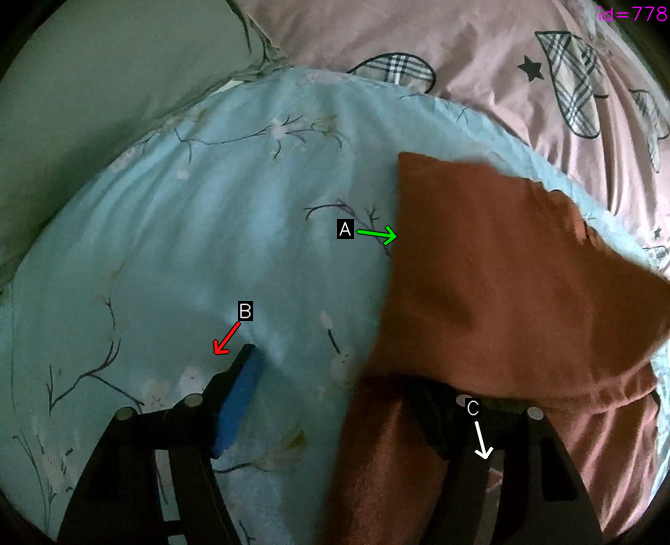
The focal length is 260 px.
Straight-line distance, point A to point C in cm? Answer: 14.0
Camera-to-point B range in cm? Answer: 11.5
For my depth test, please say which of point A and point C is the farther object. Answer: point A
